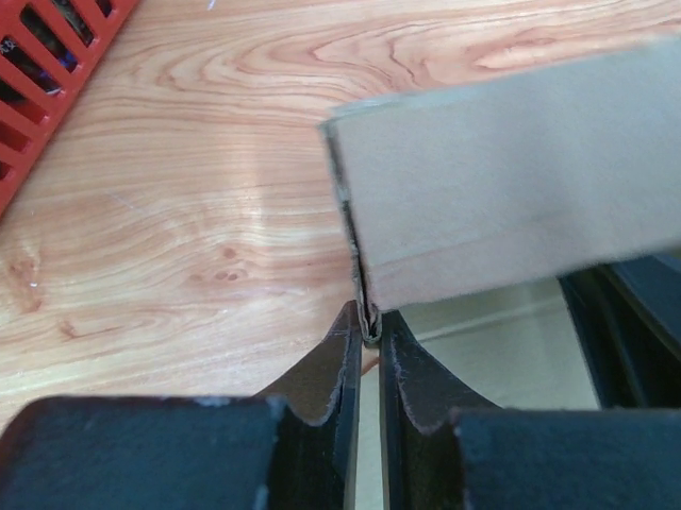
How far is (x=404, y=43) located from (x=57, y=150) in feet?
0.581

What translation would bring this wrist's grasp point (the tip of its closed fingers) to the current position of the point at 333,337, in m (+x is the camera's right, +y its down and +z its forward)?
(-0.012, 0.001, -0.038)

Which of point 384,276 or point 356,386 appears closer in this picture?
point 356,386

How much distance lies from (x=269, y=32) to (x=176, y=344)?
160 mm

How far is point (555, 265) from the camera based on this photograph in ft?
0.345

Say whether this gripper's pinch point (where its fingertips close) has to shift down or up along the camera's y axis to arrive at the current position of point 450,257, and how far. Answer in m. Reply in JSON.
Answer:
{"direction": "up", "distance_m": 0.018}

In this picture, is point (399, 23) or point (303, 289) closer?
point (303, 289)

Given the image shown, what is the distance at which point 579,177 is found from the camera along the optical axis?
0.367ft

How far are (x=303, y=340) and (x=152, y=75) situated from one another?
0.149 m

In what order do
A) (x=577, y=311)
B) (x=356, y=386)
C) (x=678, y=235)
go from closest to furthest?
(x=356, y=386) → (x=678, y=235) → (x=577, y=311)

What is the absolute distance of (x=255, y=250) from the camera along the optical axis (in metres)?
0.219

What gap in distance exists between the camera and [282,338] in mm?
213

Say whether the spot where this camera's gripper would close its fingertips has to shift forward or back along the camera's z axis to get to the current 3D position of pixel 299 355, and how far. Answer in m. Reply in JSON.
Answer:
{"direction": "forward", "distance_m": 0.063}

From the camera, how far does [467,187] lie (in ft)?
0.379

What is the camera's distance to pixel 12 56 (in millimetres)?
186

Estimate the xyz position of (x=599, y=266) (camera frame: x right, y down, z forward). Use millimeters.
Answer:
(65, 3, 111)

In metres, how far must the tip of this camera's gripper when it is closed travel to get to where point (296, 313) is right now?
0.073

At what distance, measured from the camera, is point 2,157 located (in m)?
0.193

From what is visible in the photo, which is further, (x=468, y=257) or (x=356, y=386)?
(x=468, y=257)

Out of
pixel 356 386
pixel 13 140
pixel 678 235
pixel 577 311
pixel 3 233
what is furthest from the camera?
pixel 3 233

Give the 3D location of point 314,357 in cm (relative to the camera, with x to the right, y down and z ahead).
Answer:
(-0.5, 2.2, 9.8)

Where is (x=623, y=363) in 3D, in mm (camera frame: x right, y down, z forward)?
(74, 28, 114)

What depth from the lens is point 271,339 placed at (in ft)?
0.698

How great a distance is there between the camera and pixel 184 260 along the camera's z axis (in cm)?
21.8

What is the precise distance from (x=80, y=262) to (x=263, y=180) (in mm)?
91

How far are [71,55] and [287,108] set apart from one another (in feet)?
0.314
